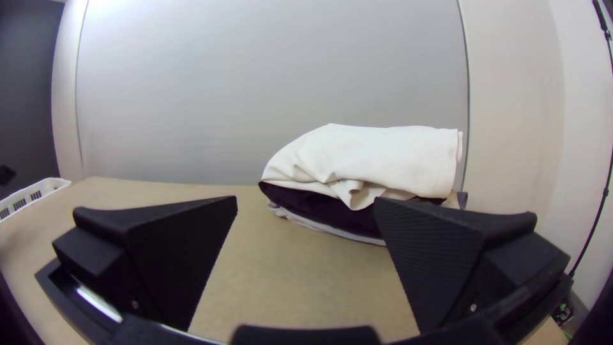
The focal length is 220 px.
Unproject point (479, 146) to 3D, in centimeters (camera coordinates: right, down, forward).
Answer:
(65.6, 0.0, 64.3)

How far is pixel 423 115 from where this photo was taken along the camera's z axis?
0.64 metres

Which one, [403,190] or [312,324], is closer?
[312,324]

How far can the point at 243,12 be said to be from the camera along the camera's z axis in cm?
59.7

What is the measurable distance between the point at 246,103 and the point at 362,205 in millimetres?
505

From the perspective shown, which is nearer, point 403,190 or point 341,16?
point 403,190

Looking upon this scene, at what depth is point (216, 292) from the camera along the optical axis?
0.684 ft

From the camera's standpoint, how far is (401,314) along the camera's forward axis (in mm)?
166

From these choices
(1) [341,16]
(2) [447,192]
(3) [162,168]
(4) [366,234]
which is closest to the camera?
(2) [447,192]

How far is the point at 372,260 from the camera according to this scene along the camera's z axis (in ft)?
0.87

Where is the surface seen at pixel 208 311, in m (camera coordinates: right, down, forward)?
(-0.111, 0.186, 0.176)

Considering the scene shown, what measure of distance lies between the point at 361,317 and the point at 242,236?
23.7 centimetres

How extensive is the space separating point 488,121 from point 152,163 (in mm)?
1324

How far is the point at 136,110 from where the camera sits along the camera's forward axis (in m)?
0.67

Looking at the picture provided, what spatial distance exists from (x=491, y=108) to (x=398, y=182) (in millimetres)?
735

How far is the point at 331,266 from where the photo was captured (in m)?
0.26

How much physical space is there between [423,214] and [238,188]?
545 mm

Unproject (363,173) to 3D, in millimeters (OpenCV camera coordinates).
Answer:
(72, 34, 273)

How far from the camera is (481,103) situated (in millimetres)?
614

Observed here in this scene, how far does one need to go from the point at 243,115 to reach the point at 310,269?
0.52 meters

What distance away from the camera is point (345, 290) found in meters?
0.22

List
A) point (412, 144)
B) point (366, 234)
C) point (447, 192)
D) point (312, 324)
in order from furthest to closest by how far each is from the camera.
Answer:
point (366, 234) → point (412, 144) → point (447, 192) → point (312, 324)

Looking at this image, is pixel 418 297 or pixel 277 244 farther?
pixel 277 244
